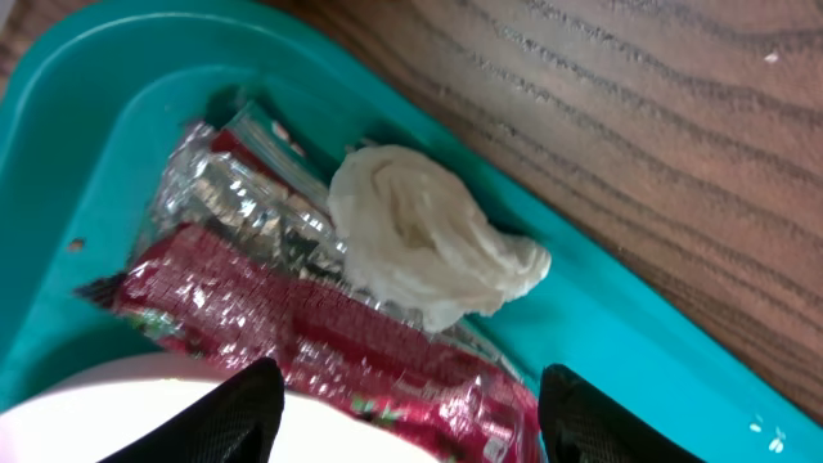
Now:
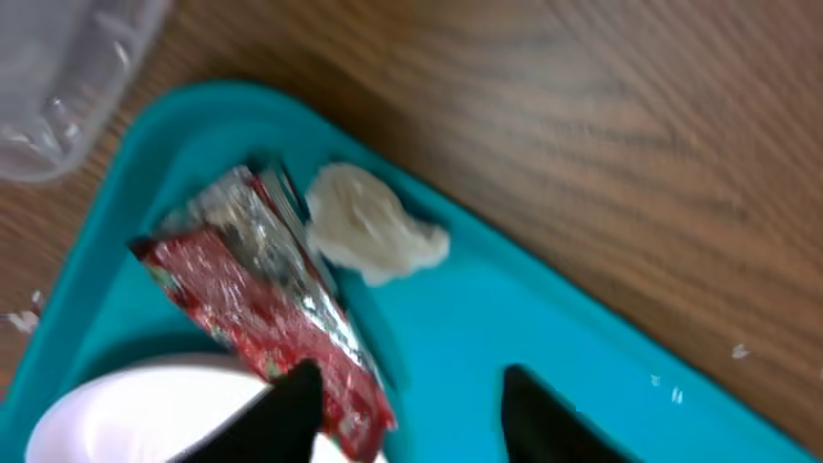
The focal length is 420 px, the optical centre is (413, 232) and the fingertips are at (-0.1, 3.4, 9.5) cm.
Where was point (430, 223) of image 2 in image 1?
[521, 238]
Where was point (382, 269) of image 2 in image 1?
[459, 305]
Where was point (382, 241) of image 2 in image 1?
[462, 267]
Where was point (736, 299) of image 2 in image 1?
out of view
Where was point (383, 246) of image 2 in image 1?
[464, 274]
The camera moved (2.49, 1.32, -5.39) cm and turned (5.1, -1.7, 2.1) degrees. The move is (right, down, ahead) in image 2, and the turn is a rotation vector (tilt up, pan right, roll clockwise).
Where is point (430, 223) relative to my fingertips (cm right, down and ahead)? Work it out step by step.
Match in image 1: (521, 238)
Lens distortion: small
With the camera's turn undone = (521, 238) rotated by (-5.1, 1.7, -2.1) degrees = (536, 271)
Parallax in x = 536 − 430 = 106 px
Pixels from centre = 536 − 413 = 123 px
Depth = (focal length × move right − pixels from centre × move ahead) / parallax = (420 × 2.49 − 123 × (-5.39)) / 106 = (1045.8 − (-662.97)) / 106 = 1708.77 / 106 = 16.1 cm
Right of the camera = (x − centre x) × depth / focal length = (430 − 413) × 16.1 / 420 = 0.7 cm
Down from the camera = (y − centre y) × depth / focal length = (223 − 232) × 16.1 / 420 = -0.3 cm
From the fingertips = (right, down, depth) − fingertips = (0.7, -0.3, 16.1) − (-0.1, 3.4, 9.5) = (0.8, -3.7, 6.6) cm
Between the fingers? no
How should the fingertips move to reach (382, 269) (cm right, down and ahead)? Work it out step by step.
Match in image 1: (459, 305)
Lens distortion: small
With the camera's turn undone = (459, 305) rotated by (-5.1, 1.7, -2.1) degrees = (476, 343)
Parallax in x = 476 − 382 = 94 px
Pixels from centre = 476 − 413 = 63 px
Depth = (focal length × move right − pixels from centre × move ahead) / parallax = (420 × 2.49 − 63 × (-5.39)) / 94 = (1045.8 − (-339.57)) / 94 = 1385.37 / 94 = 14.7 cm
Right of the camera = (x − centre x) × depth / focal length = (382 − 413) × 14.7 / 420 = -1.1 cm
Down from the camera = (y − centre y) × depth / focal length = (269 − 232) × 14.7 / 420 = 1.3 cm
From the fingertips = (right, down, depth) − fingertips = (-1.1, 1.3, 14.7) − (-0.1, 3.4, 9.5) = (-1.0, -2.1, 5.2) cm
Between the fingers? no
